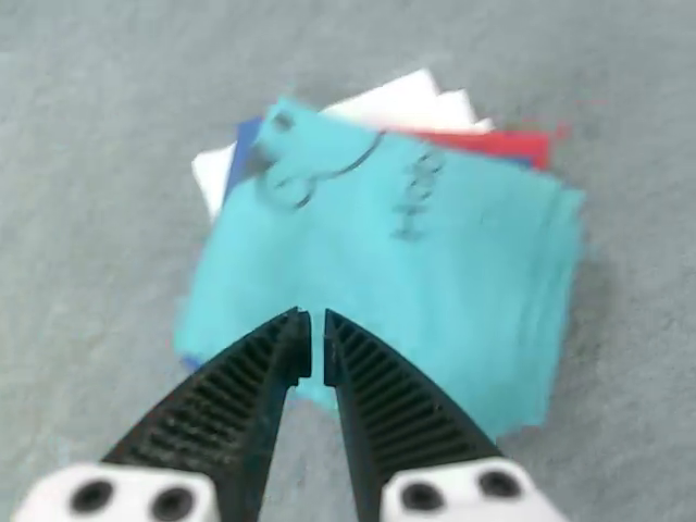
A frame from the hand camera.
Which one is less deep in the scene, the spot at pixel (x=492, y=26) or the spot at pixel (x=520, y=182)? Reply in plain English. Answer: The spot at pixel (x=520, y=182) is the nearer one.
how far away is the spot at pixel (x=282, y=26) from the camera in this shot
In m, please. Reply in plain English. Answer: Roughly 0.318 m.
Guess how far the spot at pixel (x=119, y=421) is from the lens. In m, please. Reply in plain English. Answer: About 0.296 m from the camera.
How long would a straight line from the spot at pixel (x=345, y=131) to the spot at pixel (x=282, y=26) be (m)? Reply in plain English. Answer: roughly 0.110 m
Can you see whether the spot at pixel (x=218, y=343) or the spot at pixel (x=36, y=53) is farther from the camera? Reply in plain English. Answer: The spot at pixel (x=36, y=53) is more distant.
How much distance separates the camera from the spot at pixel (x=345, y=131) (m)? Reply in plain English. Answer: 0.256 m from the camera.
